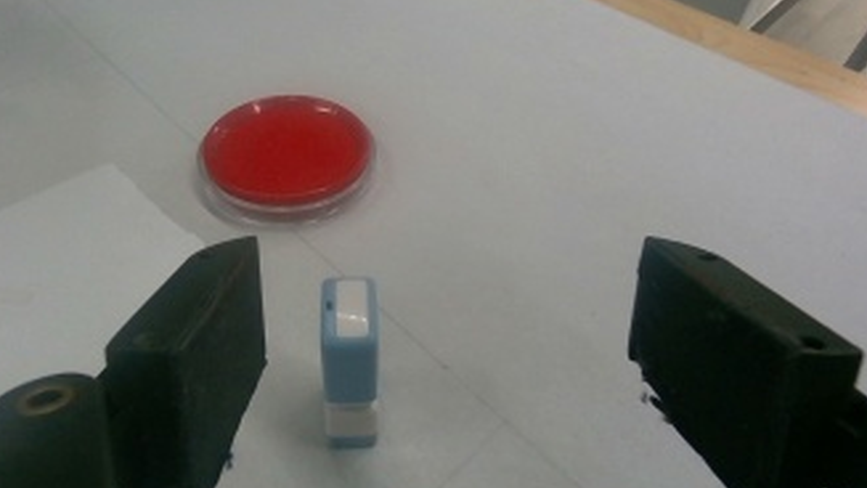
1. To push the round red dish at [290, 157] aside, should the gripper travel along the left or right part of the frame?
left
2. Where should a robot be, left or right of the round red dish at [290, 157], to pull it away from the side edge of the picture it's nearest?
right
